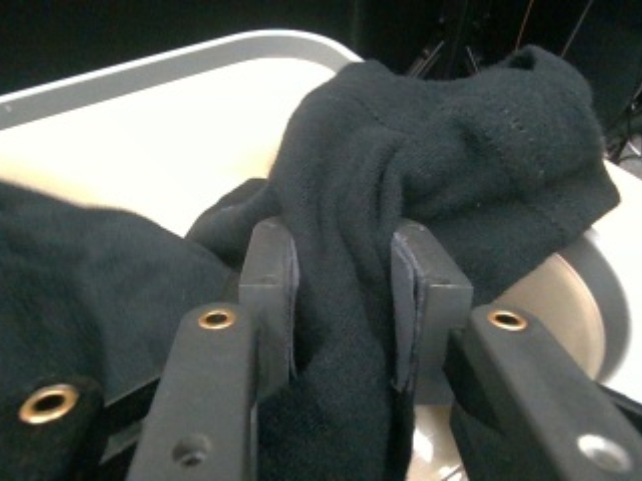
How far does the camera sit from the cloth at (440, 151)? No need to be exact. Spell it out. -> Ten centimetres
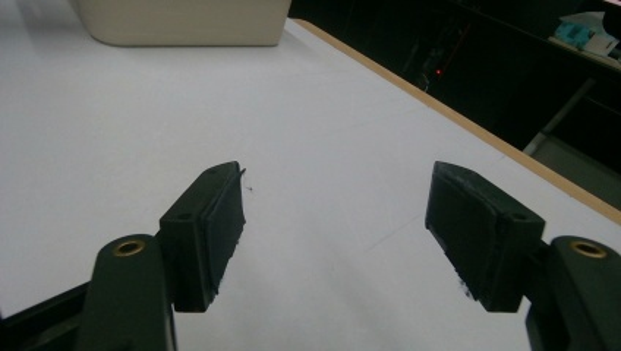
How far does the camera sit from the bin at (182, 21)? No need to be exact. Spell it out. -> Thirty-seven centimetres
